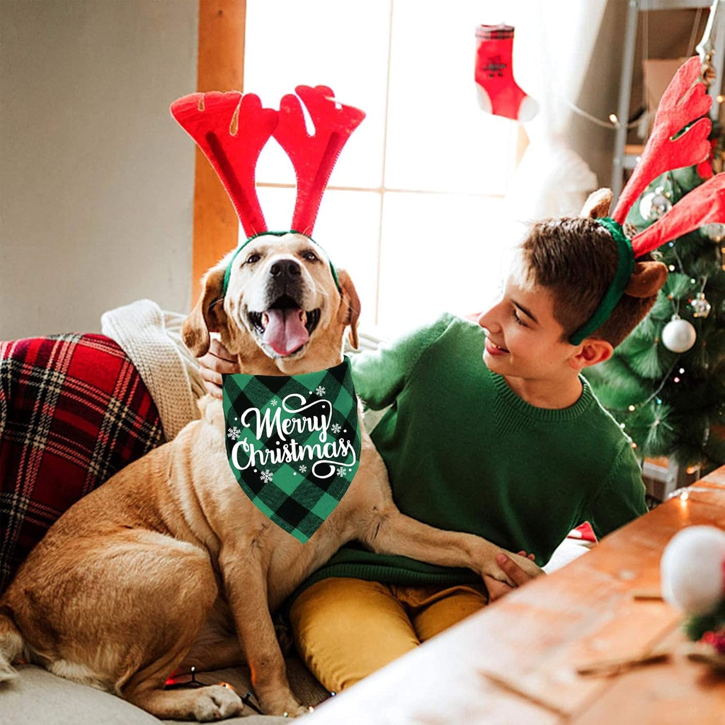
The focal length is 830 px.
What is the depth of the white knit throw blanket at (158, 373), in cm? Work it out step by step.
Edge pixels: (131, 303), (198, 417)
Physical size: about 27.1 cm
Size in pixels = sqrt((198 - 131)^2 + (417 - 303)^2) = 132 px
Depth = focal length * physical size / size in pixels = 830 * 27.1 / 132 = 170.4 cm
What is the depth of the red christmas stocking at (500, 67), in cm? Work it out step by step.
Edge pixels: (484, 25), (513, 121)
Physical size: about 33.7 cm
Size in pixels = sqrt((513 - 484)^2 + (121 - 25)^2) = 100 px
Depth = focal length * physical size / size in pixels = 830 * 33.7 / 100 = 279.7 cm
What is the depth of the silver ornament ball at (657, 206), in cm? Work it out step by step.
Edge pixels: (641, 216), (667, 196)
Physical size: about 9.4 cm
Size in pixels = sqrt((667 - 641)^2 + (216 - 196)^2) = 33 px
Depth = focal length * physical size / size in pixels = 830 * 9.4 / 33 = 236.4 cm
